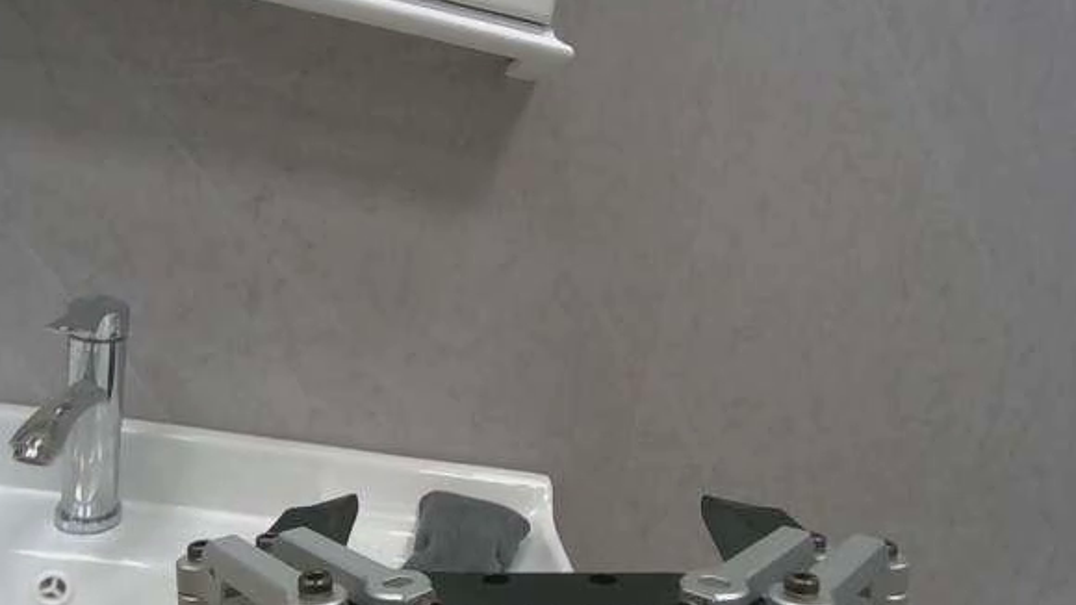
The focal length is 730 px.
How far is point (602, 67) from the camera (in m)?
0.653
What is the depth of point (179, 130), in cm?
61.4
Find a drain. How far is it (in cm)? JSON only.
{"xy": [52, 592], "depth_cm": 55.5}
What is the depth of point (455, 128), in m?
0.647
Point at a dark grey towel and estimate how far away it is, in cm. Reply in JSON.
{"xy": [464, 533], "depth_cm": 61.1}
